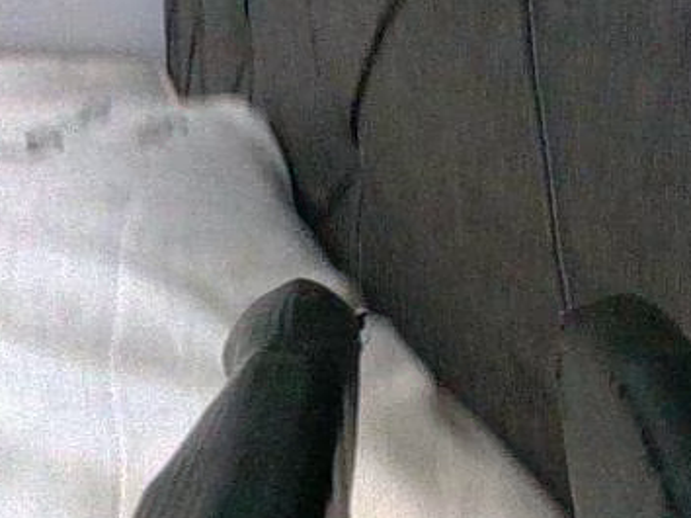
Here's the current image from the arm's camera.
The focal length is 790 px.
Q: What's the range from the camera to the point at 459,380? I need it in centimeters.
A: about 28.2cm
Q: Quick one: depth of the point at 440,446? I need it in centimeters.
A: about 19.9cm
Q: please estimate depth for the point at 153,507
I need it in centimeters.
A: about 6.4cm
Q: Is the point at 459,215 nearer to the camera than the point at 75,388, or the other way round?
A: the point at 75,388
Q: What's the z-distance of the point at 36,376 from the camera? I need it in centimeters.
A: about 21.0cm
